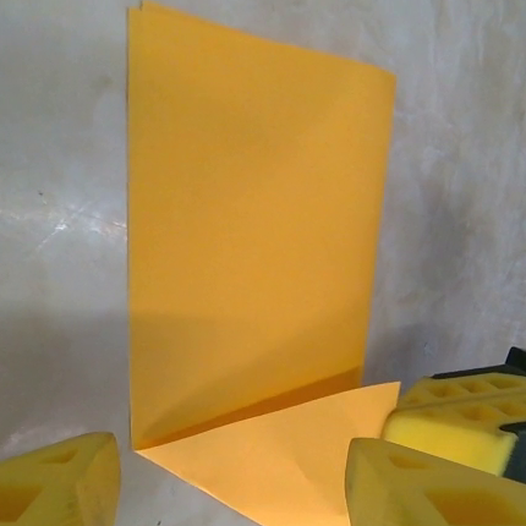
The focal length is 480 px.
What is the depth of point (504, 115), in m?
0.261
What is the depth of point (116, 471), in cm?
9.3
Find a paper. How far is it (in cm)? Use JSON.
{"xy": [259, 136], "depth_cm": 12.9}
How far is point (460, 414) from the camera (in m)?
0.168
